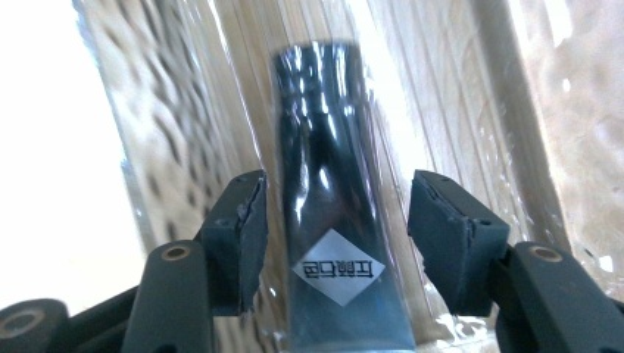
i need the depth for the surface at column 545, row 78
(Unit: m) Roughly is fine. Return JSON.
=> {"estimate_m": 0.14}
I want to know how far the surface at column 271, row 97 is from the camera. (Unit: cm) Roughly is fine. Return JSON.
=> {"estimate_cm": 16}
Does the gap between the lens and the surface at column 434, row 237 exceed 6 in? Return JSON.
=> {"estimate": false}
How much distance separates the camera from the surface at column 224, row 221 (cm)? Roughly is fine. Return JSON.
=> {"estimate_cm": 7}
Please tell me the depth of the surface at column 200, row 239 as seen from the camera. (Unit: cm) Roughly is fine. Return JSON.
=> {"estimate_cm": 7}
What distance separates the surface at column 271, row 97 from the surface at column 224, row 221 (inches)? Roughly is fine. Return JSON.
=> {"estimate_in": 4}
